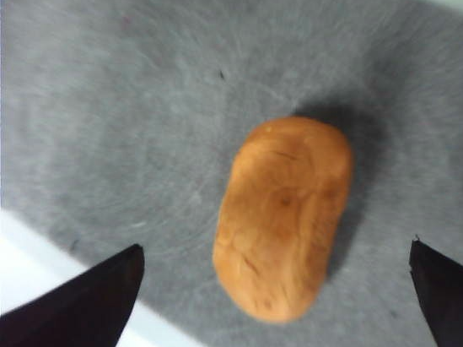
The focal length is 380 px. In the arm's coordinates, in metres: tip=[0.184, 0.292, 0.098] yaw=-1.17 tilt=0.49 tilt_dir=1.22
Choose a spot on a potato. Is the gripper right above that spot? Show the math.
Potato: pixel (282, 217)
Spot straight below the gripper: (298, 241)
Offset right in the image ~ -0.006 m
Offset up in the image ~ 0.008 m
Image right, in the arm's axes = (cos(yaw), sin(yaw)) = (cos(-1.17), sin(-1.17)) = (0.390, -0.921)
Image up, in the arm's axes = (-sin(yaw), cos(yaw)) = (0.921, 0.390)
Move = offset right * image right + offset up * image up = -0.006 * (0.390, -0.921) + 0.008 * (0.921, 0.390) = (0.005, 0.009) m
Goal = tip + move = (0.184, 0.292) + (0.005, 0.009) = (0.189, 0.301) m
Length of the move = sqrt(0.005**2 + 0.009**2) = 0.010 m
Lined up (within 0.02 m)? 0.010 < 0.02, so yes
